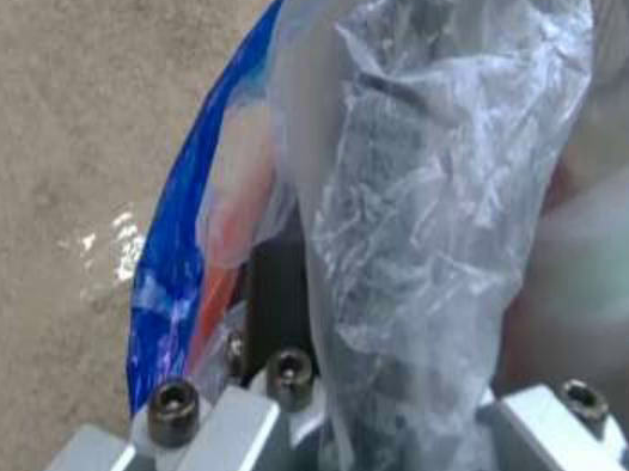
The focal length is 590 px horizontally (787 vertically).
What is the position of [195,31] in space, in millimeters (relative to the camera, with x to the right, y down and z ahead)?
(-111, -143, 538)

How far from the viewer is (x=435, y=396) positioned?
93 millimetres

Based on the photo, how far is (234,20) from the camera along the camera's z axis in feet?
1.836

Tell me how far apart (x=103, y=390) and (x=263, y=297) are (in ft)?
1.106

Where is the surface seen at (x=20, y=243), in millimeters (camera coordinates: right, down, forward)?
(-216, 4, 417)

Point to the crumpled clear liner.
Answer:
[425,160]

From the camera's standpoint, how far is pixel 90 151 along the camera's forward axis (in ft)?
1.507

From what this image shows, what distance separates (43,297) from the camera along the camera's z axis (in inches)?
16.25

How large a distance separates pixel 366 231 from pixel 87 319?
1.218ft

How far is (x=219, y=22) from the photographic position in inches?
21.75

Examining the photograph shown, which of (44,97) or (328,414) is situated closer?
(328,414)

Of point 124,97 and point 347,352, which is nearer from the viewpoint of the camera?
point 347,352

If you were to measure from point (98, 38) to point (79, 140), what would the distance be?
7.7 centimetres

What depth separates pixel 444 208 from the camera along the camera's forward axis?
0.100m

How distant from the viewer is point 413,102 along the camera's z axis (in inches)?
4.03

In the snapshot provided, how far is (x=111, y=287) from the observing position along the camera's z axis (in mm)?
437

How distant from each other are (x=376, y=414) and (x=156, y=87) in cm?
45.0

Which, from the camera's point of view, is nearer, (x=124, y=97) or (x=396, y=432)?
(x=396, y=432)
